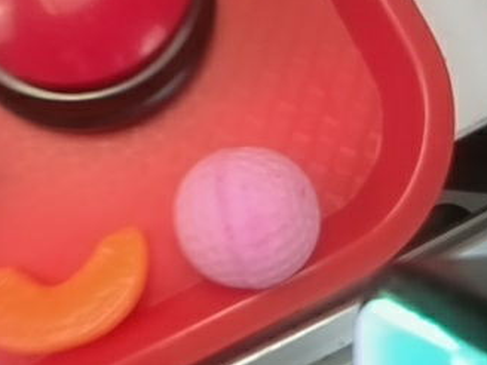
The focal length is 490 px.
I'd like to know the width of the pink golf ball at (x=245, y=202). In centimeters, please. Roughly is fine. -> 4 centimeters.
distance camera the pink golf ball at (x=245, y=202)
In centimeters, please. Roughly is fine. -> 13 centimeters.
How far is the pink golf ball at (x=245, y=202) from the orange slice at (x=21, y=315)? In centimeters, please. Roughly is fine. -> 8 centimeters.
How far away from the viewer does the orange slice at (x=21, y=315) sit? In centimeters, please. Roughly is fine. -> 15 centimeters.
